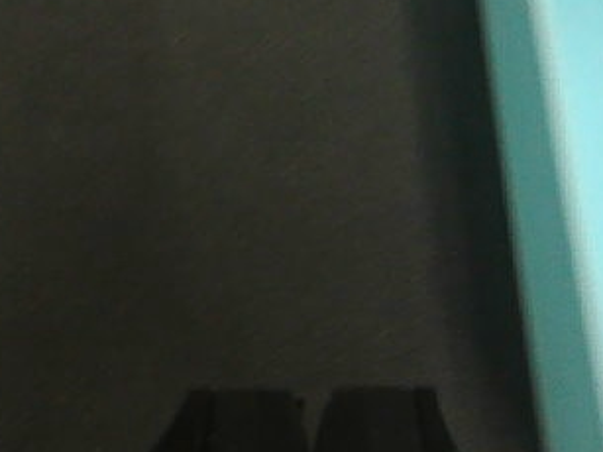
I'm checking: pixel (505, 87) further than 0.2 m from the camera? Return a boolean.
true
